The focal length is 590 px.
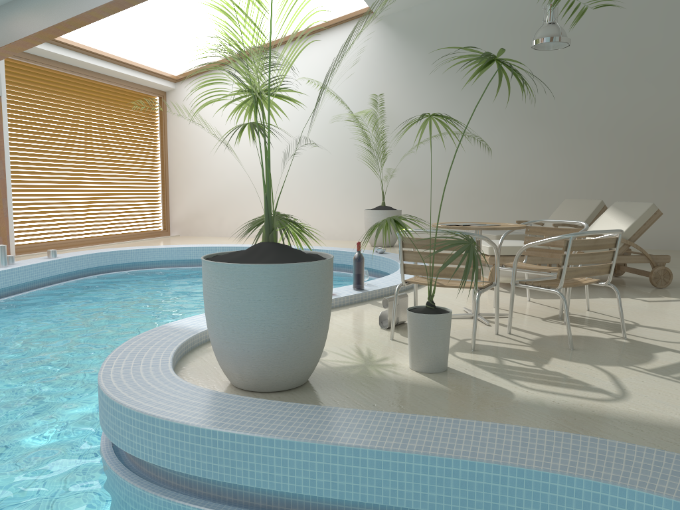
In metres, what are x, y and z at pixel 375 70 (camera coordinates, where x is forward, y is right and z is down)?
(10.99, 0.66, -3.44)

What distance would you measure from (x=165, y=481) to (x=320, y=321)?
0.97 meters

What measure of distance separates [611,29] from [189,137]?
26.7 feet

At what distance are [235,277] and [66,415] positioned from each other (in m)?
1.41

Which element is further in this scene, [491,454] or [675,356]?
[675,356]

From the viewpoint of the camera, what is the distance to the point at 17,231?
9.03m

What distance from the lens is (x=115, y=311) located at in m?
5.99

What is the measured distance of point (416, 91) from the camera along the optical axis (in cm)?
1082

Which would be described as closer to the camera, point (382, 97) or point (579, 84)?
point (579, 84)

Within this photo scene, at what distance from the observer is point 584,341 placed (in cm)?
384

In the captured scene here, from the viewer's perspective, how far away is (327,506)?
223 centimetres

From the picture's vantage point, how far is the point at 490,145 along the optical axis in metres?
10.5

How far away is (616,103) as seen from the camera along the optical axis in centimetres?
989

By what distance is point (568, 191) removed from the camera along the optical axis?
10246 mm

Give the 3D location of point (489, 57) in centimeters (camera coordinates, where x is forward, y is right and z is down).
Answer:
(282, 72, -95)

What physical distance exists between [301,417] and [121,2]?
631cm

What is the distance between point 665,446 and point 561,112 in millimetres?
8885

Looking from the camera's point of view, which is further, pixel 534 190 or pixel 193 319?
pixel 534 190

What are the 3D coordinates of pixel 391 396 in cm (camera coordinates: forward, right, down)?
(281, 25, 67)

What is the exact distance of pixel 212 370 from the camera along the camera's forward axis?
320 cm

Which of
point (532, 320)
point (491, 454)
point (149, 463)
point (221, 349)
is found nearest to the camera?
point (491, 454)

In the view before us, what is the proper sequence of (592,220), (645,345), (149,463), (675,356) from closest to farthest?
(149,463) → (675,356) → (645,345) → (592,220)

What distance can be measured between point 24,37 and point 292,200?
5.60m
